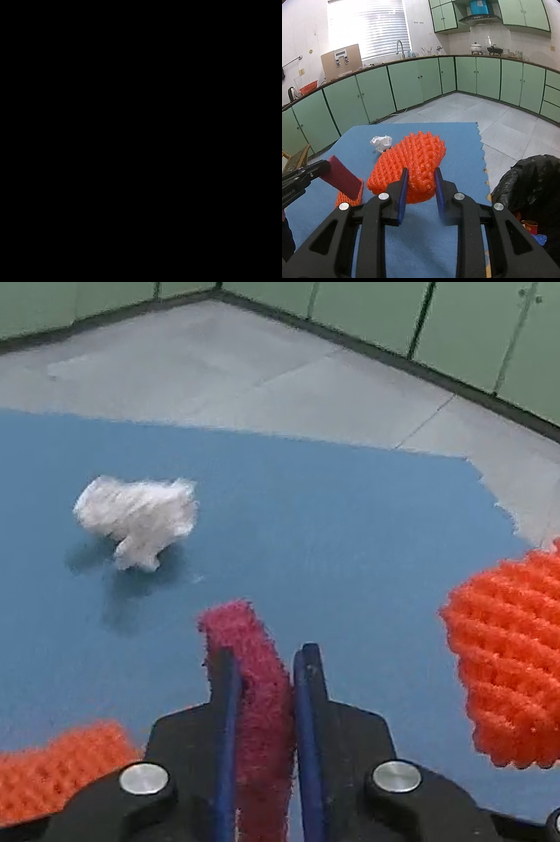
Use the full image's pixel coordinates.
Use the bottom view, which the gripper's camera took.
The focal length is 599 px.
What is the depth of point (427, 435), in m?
1.78
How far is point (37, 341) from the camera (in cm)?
180.7
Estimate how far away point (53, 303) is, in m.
1.76
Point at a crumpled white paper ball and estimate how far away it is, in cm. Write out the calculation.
Location: (138, 515)
Edges: (76, 520), (194, 526)
Size in the image = sqrt((194 - 76)^2 + (526 - 520)^2) = 118 px
True size: about 6.5 cm
Distance from the camera = focal length * true size / size in the image = 599 * 6.5 / 118 = 33.0 cm
